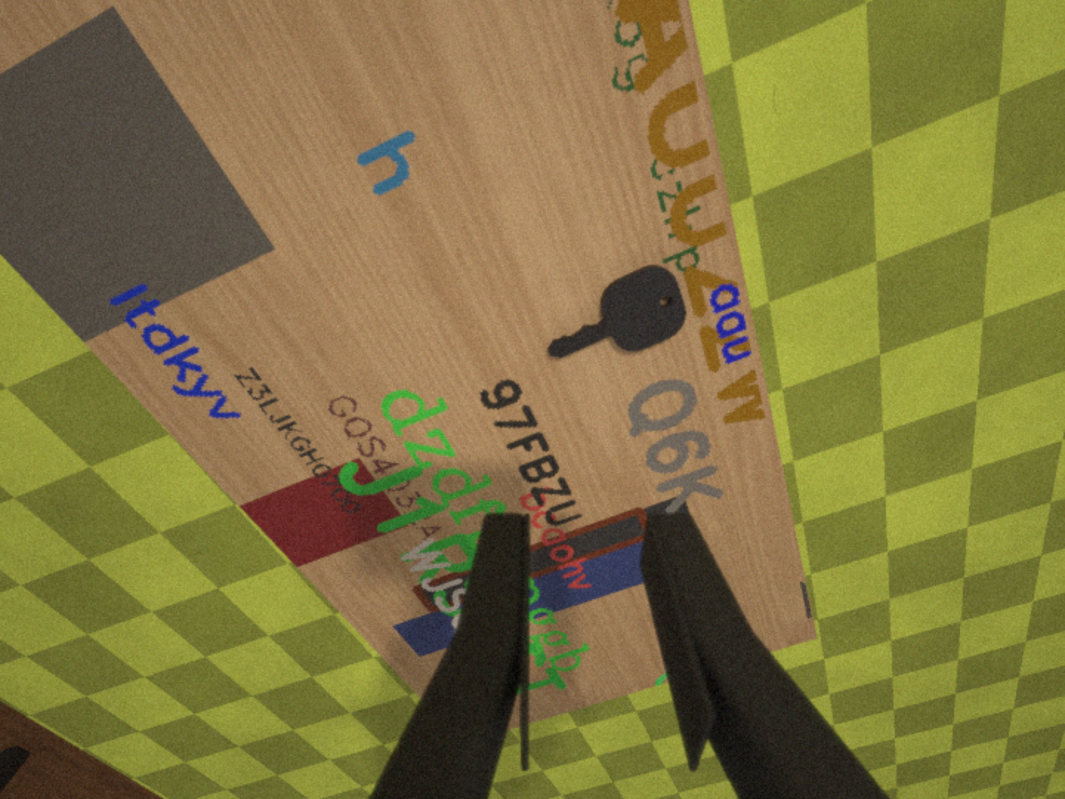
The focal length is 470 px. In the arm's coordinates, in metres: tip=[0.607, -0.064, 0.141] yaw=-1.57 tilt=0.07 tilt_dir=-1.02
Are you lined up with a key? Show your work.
Key: pixel (632, 314)
Going straight down, the gripper lands at: (548, 363)
Gap right in the picture ~ 0.027 m
Gap up in the picture ~ 0.018 m
Picture right, in the arm's axes = (cos(yaw), sin(yaw)) = (cos(-1.57), sin(-1.57)) = (0.001, -1.000)
Picture up, in the arm's axes = (-sin(yaw), cos(yaw)) = (1.000, 0.001)
Move = gap right * picture right + gap up * picture up = 0.027 * (0.001, -1.000) + 0.018 * (1.000, 0.001) = (0.018, -0.027) m
Goal = tip + move = (0.607, -0.064) + (0.018, -0.027) = (0.625, -0.091) m
Length of the move = sqrt(0.018**2 + (-0.027)**2) = 0.032 m
Lined up (within 0.02 m)? 0.032 >= 0.02, so no
